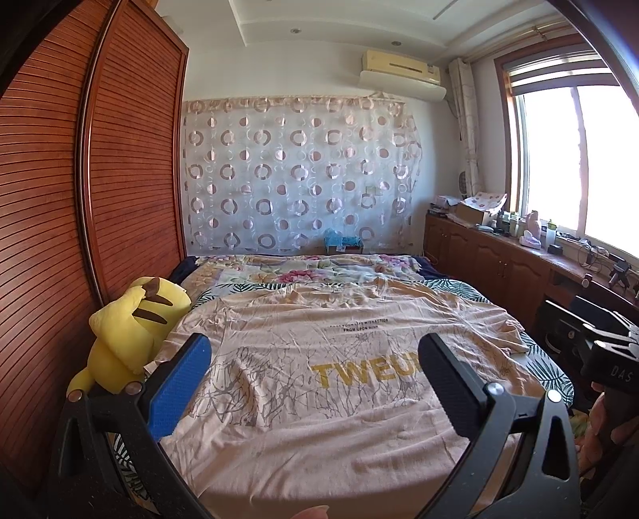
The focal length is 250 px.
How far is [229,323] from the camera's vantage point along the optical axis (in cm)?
37.9

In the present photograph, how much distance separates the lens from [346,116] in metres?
1.753

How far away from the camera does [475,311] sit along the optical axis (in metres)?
0.412

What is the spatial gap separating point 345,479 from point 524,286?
1.454 m

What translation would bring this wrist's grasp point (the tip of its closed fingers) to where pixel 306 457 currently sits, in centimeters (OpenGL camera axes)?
(-0.6, -13.8, -4.9)

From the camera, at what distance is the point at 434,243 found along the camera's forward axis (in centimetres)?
200.1

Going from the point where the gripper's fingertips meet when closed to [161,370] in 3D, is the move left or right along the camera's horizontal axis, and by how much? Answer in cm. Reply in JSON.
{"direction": "left", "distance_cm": 5.6}

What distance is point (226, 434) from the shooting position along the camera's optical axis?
0.643ft

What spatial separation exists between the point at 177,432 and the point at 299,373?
0.166 metres

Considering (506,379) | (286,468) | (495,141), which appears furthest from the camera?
(495,141)

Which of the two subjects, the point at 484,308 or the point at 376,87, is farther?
the point at 376,87

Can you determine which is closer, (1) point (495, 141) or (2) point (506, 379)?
(2) point (506, 379)

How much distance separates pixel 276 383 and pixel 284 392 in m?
0.017

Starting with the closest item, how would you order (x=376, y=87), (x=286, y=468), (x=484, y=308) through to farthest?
(x=286, y=468) < (x=484, y=308) < (x=376, y=87)

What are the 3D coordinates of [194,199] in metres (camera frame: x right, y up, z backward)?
(-0.998, 0.588, -1.848)

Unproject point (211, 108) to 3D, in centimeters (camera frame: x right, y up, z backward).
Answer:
(-84.2, 132.4, -159.5)

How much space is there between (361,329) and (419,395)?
154 mm

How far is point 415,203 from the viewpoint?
205.2 centimetres

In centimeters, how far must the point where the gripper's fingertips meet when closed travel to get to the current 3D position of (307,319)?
27.5

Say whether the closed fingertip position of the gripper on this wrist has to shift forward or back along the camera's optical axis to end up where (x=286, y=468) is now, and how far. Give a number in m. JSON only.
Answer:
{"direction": "forward", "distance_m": 0.036}

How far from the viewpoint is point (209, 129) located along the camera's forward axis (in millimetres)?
1658

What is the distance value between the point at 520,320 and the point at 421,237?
1291 millimetres

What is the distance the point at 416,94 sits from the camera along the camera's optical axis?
5.403 feet

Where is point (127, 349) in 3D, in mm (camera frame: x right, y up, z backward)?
(-361, -156, -360)

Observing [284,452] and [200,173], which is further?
[200,173]

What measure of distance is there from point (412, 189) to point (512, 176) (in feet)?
3.025

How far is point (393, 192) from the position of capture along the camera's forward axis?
1.993 metres
